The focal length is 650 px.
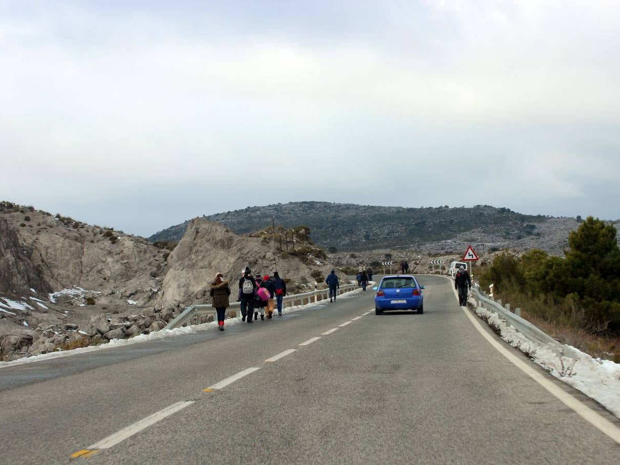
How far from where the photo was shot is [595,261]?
2847 cm

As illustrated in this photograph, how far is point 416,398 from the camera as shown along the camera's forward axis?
282 inches

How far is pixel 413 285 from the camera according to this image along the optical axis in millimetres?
24013

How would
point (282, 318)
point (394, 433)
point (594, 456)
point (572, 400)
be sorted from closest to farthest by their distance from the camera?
1. point (594, 456)
2. point (394, 433)
3. point (572, 400)
4. point (282, 318)

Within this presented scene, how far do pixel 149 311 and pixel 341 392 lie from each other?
31208mm

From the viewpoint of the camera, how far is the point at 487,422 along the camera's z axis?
19.3 ft

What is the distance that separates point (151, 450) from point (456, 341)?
9.66 m

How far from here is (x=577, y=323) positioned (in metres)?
20.8

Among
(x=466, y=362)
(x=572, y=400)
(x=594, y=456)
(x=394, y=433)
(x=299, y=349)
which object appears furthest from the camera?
(x=299, y=349)

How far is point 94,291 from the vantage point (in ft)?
195

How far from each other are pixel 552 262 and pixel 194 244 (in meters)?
39.4

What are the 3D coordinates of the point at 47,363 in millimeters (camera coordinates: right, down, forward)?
(-4876, 2437, 12031)

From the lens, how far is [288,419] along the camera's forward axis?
6145mm

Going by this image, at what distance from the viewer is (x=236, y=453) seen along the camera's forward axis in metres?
4.94

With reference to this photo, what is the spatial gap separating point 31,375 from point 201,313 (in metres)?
11.7

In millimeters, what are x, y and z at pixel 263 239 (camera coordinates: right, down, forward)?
(-4745, 722, 66273)

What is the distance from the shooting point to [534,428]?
5.61 m

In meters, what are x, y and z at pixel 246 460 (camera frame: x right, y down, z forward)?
(-0.47, 1.68, 4.74)

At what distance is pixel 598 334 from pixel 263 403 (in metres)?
22.0

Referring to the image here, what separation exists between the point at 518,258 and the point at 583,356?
35.3 m

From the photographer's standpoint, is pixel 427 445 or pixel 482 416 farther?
pixel 482 416

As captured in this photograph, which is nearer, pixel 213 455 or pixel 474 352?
pixel 213 455

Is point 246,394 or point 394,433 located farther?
point 246,394
